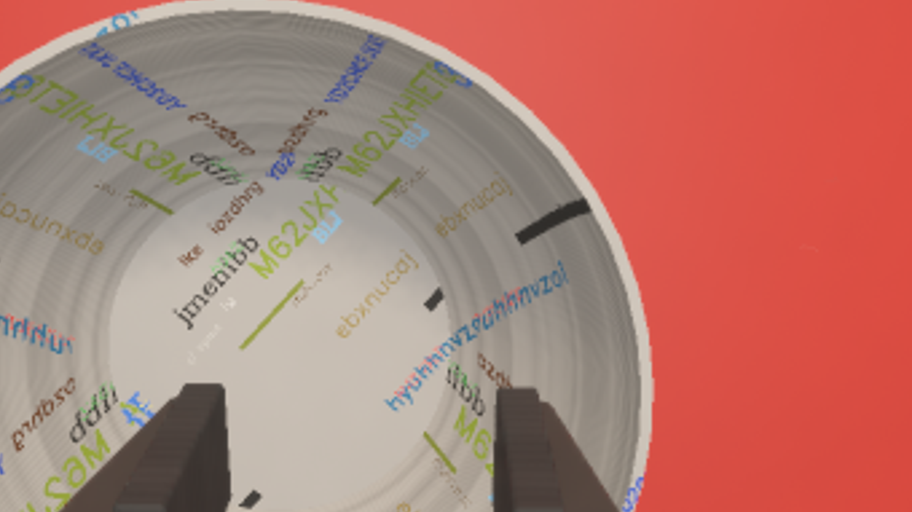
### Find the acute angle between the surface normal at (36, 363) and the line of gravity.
54 degrees.

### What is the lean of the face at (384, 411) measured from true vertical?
90 degrees.

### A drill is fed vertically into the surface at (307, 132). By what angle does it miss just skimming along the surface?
36 degrees.

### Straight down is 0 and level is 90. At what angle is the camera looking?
9 degrees.

